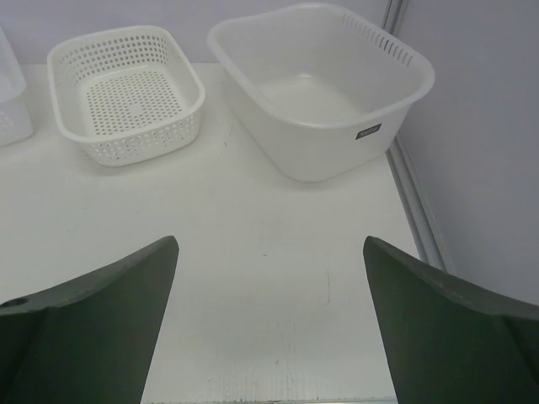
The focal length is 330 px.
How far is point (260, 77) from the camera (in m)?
0.705
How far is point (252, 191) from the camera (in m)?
0.539
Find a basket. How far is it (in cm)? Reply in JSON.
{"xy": [321, 84], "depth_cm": 72.8}
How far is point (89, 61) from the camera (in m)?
0.707
